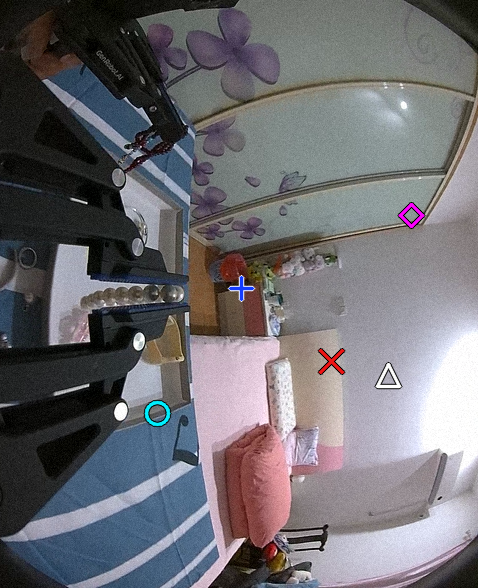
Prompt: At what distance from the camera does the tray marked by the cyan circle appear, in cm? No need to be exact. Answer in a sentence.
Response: The tray marked by the cyan circle sits about 24 cm away.

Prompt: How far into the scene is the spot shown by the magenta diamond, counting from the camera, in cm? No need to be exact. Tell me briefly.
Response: Maybe 167 cm.

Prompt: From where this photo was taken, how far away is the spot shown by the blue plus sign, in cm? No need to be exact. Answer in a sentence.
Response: I'd estimate 219 cm.

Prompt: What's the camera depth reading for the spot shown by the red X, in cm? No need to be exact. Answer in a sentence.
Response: I'd estimate 190 cm.

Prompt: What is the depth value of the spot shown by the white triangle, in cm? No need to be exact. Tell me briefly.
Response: Approximately 171 cm.

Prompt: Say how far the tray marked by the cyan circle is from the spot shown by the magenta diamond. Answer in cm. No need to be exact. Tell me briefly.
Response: Roughly 249 cm in a straight line.

